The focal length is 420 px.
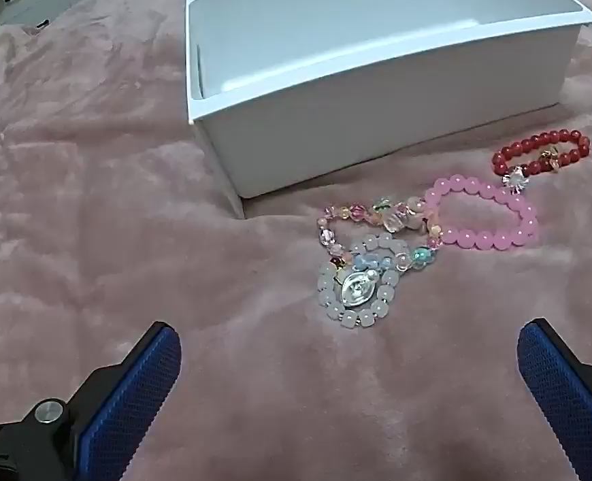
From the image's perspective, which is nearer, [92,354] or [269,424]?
[269,424]

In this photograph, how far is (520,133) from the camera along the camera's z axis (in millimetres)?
287

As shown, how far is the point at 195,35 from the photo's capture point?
0.301 meters

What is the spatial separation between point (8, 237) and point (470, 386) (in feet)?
1.183

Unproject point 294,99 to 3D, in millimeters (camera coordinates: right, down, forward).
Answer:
(-2, -81, 233)

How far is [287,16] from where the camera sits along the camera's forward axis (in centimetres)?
34.1

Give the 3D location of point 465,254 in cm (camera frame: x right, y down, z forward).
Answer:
(10.4, 1.0, 24.4)

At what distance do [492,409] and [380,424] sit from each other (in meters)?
0.061

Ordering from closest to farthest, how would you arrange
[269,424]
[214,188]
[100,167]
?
[269,424], [214,188], [100,167]

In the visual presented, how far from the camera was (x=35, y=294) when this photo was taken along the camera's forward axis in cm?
26.9

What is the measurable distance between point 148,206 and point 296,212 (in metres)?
0.113

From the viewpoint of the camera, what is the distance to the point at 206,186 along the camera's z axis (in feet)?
1.005

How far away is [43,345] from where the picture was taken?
24.8 centimetres

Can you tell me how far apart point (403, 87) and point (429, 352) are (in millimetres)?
161

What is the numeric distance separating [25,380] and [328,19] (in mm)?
390

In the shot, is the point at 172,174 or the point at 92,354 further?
the point at 172,174

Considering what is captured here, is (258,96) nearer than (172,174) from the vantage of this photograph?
Yes

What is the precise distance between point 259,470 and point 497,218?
0.700ft

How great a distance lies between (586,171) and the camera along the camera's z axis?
25.0 cm

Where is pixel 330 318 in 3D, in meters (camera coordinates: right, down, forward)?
(0.020, 0.045, 0.241)

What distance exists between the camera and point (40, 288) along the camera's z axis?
272 mm

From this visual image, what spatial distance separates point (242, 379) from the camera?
0.748 ft

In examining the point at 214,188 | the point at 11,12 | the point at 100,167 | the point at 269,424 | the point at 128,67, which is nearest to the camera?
the point at 269,424
